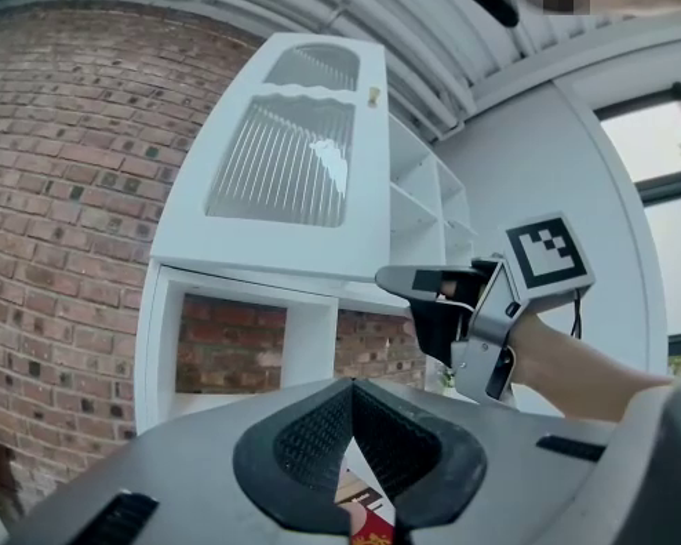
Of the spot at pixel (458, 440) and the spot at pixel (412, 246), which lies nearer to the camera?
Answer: The spot at pixel (458, 440)
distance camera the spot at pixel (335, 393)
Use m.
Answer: Approx. 0.088m
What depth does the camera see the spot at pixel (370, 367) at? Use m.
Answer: Approx. 0.771m
